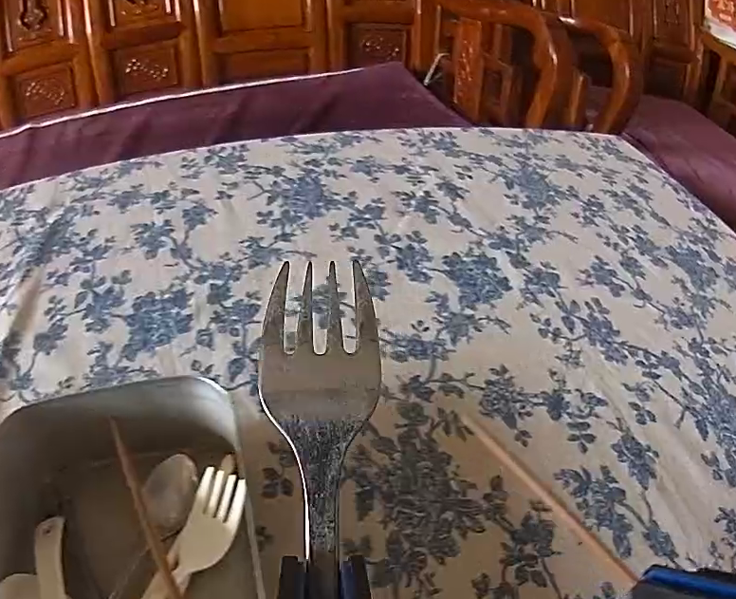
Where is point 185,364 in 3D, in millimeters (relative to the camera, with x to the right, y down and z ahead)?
(-113, 38, 347)

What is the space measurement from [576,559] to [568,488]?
0.143 ft

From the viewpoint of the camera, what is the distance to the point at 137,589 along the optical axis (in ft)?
0.741

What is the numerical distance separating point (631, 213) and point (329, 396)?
1.644ft

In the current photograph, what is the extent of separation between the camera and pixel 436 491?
0.286 m

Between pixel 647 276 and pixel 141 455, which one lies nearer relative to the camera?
pixel 141 455

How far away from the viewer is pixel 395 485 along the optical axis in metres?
0.288

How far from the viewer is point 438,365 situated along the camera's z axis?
1.174 ft

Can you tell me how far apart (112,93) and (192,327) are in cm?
95.4

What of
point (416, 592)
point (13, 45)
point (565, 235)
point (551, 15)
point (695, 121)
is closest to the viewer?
point (416, 592)

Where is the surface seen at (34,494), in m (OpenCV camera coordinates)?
(-0.171, 0.093, 0.251)

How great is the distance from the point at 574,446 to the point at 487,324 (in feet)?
0.358

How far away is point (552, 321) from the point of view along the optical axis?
402 mm

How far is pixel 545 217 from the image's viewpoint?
520 millimetres

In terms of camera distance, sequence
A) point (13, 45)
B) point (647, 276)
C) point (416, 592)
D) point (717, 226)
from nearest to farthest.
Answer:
point (416, 592) < point (647, 276) < point (717, 226) < point (13, 45)

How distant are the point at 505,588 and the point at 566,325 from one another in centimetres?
20.8

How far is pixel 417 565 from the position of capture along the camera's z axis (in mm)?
252

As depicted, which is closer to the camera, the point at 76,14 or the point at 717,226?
the point at 717,226

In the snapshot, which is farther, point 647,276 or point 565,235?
point 565,235

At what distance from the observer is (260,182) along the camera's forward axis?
21.14 inches

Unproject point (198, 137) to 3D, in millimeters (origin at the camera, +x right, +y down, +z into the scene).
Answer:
(-266, -274, 902)

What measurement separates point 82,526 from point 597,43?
99.6cm

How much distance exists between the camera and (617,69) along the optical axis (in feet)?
2.543
